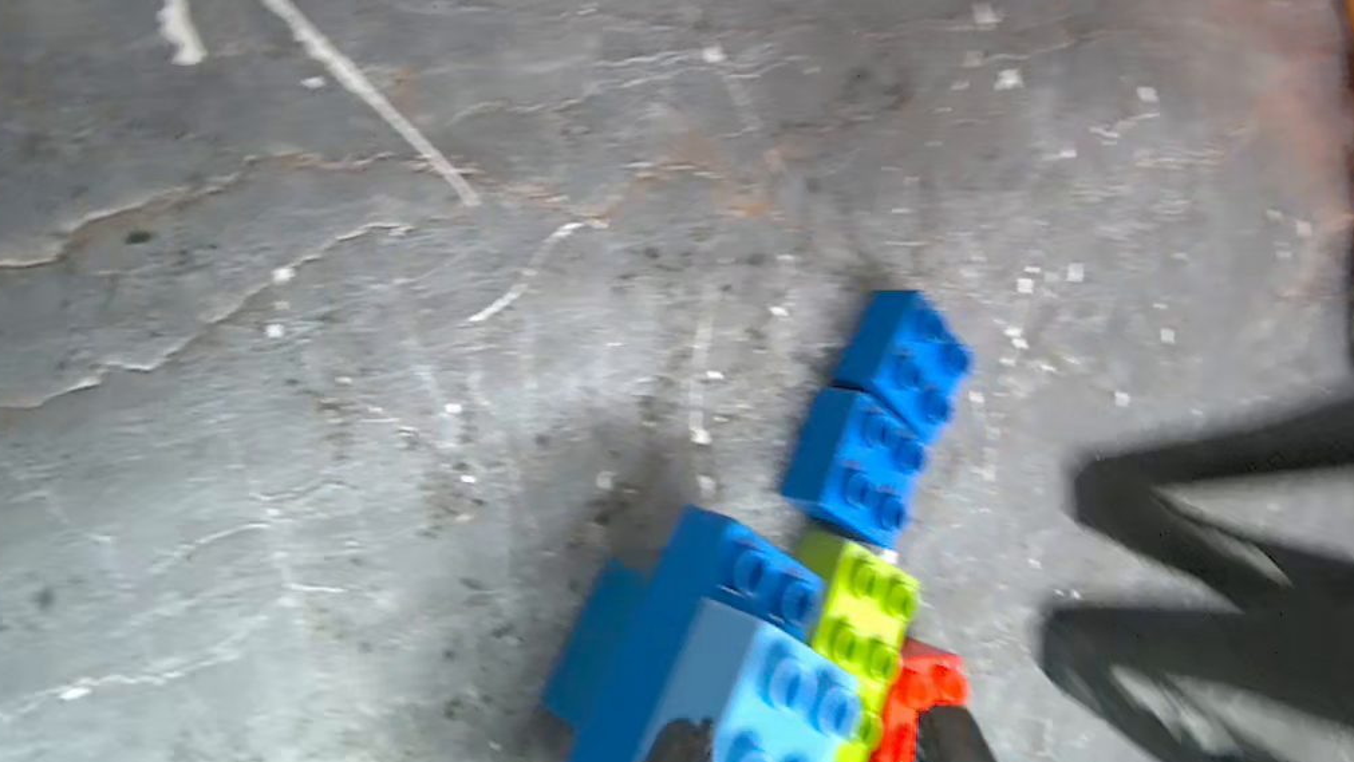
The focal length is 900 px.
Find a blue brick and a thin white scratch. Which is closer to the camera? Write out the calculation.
Blue brick: pixel (901, 363), depth ≈ 25.5 cm
Thin white scratch: pixel (563, 229), depth ≈ 20.7 cm
Compare the depths: 20.7 < 25.5
Closer: thin white scratch
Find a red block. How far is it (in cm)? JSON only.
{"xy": [928, 671], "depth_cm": 26.2}
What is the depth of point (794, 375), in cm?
25.4
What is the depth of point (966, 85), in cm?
31.4
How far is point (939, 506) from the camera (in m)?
0.297
